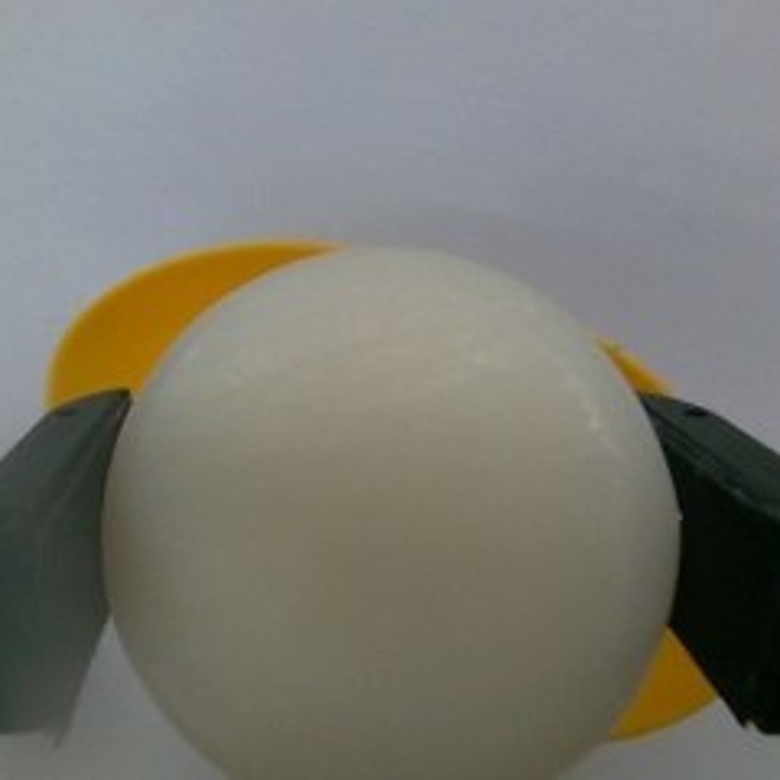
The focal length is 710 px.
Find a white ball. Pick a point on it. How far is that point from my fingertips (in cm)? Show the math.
Where the fingertips would meet: pixel (366, 430), depth ≈ 11.2 cm
White ball: pixel (391, 498), depth ≈ 6.5 cm
Forward = object depth - fingertip depth = 6.5 - 11.2 = -4.7 cm
Right of the fingertips ≈ -0.1 cm
Down from the fingertips ≈ 0.3 cm
Straight-line distance = sqrt(forward^2 + right^2 + down^2) = sqrt((-4.7)^2 + (-0.1)^2 + 0.3^2) = 4.7 cm
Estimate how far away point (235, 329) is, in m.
0.070
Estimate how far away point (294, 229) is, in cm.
19.3
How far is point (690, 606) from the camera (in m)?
0.077
